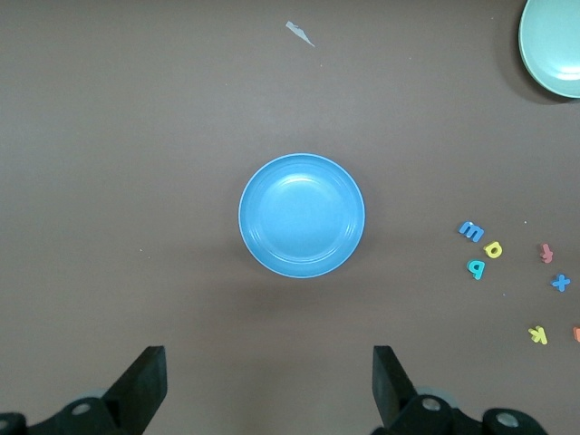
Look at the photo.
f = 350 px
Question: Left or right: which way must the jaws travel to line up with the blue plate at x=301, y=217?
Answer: right

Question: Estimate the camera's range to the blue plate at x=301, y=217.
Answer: 0.565 m

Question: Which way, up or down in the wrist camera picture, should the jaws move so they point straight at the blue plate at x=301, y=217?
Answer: up

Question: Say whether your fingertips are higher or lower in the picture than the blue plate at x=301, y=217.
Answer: lower

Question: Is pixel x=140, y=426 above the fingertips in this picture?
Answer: no

